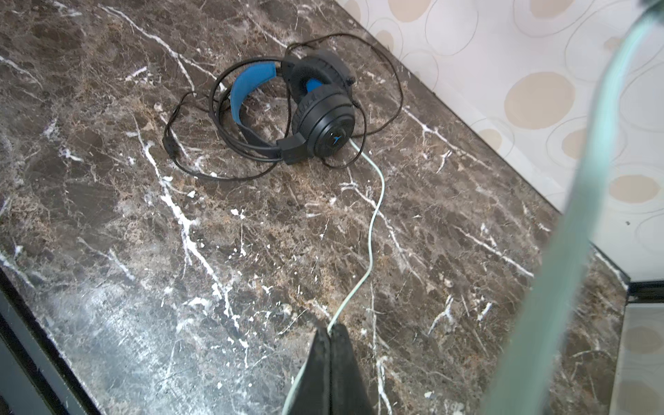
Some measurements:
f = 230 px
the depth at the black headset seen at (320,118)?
31.2 cm
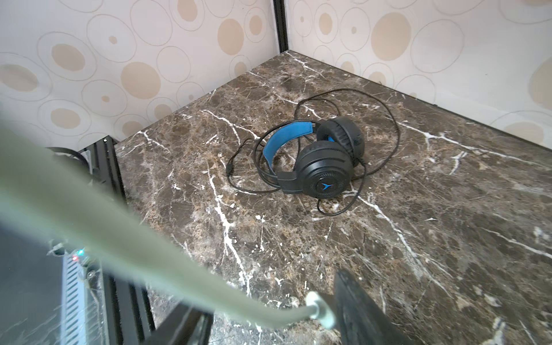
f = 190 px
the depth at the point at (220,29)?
66.8 cm
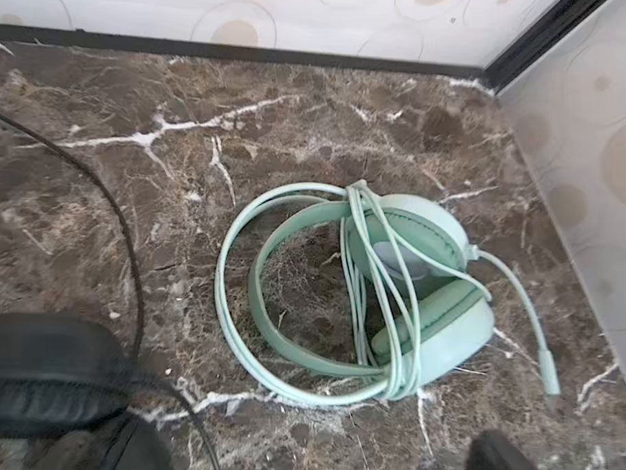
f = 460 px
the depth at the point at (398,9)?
55.0 cm
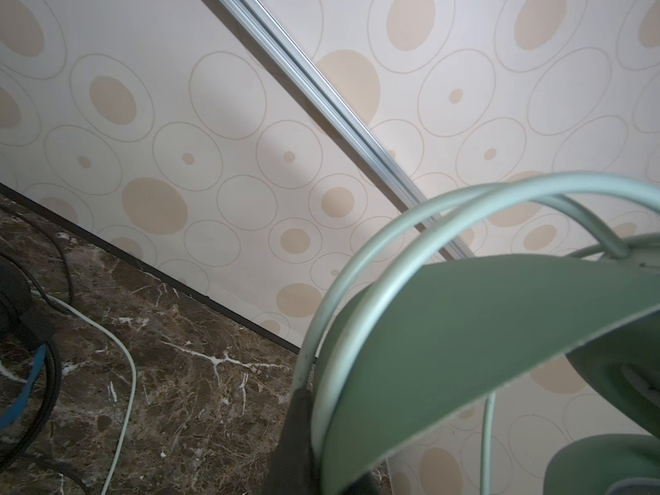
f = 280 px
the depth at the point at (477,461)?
63.0 cm
